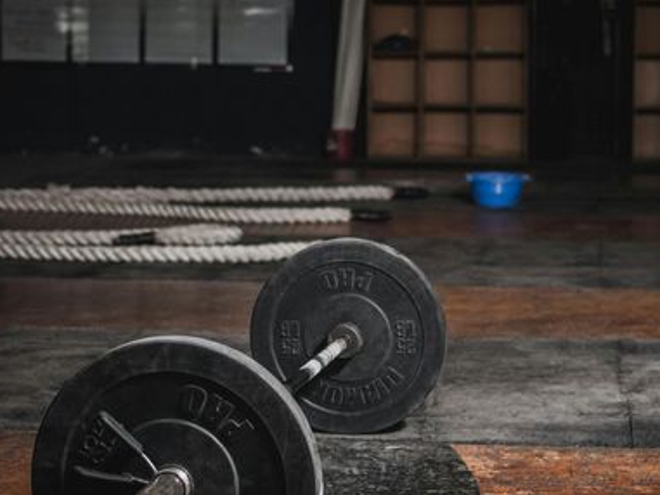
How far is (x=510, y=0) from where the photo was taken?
32.5 feet

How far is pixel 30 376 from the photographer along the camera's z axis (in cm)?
334

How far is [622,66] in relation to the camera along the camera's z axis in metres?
10.2

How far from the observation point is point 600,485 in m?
2.49

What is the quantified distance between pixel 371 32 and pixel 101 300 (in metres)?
5.84

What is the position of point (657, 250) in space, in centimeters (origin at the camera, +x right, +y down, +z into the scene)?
(128, 1, 555)

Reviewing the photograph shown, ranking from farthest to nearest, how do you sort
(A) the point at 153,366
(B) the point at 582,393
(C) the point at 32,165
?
1. (C) the point at 32,165
2. (B) the point at 582,393
3. (A) the point at 153,366

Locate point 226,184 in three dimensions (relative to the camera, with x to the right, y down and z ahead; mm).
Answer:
(-571, -348, 7883)

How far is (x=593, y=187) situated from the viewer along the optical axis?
8054mm

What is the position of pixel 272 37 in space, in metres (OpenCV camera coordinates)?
(-0.40, -1.49, 10.11)

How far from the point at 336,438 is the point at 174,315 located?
4.89 ft

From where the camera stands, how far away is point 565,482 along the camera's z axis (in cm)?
251

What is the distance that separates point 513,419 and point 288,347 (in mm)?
525

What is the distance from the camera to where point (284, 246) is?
16.5ft

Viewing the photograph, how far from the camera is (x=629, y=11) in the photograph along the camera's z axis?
993 centimetres

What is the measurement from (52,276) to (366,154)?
208 inches

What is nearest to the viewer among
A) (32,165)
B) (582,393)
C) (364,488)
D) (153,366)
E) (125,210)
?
(153,366)

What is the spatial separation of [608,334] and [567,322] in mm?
186

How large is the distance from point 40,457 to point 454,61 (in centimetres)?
843

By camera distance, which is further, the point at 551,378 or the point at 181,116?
the point at 181,116

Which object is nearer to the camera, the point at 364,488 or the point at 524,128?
the point at 364,488

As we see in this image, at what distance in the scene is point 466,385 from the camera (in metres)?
3.26

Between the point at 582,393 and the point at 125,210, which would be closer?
the point at 582,393
